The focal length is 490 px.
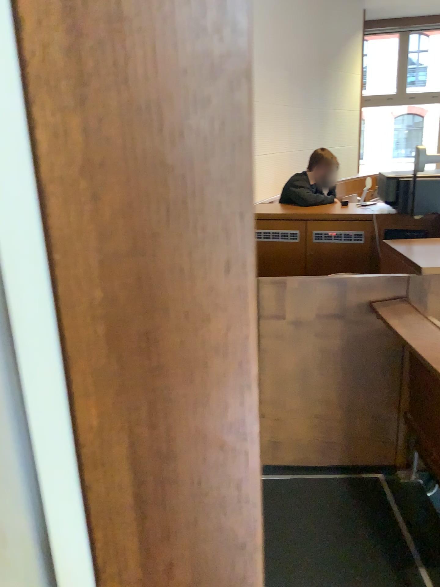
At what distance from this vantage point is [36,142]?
0.25m

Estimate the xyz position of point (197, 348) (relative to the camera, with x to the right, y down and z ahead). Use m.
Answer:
(-0.01, 0.04, 0.28)

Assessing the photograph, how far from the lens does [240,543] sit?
33cm

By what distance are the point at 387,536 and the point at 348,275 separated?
3.12 feet

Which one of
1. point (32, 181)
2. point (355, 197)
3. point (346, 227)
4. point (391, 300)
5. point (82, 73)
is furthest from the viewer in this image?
point (355, 197)

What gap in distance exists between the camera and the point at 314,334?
1.95 meters

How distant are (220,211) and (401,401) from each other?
6.36 ft

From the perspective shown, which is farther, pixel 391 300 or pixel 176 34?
pixel 391 300

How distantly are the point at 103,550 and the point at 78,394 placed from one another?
4.4 inches

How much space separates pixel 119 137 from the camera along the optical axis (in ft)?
0.79

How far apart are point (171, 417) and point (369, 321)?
5.73 feet

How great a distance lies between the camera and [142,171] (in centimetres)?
25

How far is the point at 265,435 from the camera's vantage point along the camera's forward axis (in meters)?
2.11

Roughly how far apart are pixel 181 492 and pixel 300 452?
1929 mm

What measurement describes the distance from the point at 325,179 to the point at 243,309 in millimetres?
3758

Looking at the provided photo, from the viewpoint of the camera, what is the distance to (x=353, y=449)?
6.84ft

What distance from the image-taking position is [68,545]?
1.09 ft

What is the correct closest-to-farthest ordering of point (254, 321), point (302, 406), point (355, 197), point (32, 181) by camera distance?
point (32, 181) < point (254, 321) < point (302, 406) < point (355, 197)

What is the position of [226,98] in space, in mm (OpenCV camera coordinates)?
(4, -95, 247)

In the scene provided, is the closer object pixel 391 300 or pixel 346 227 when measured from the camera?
pixel 391 300

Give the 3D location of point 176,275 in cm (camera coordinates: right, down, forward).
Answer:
(-2, -1, 27)

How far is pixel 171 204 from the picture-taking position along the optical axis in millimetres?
255
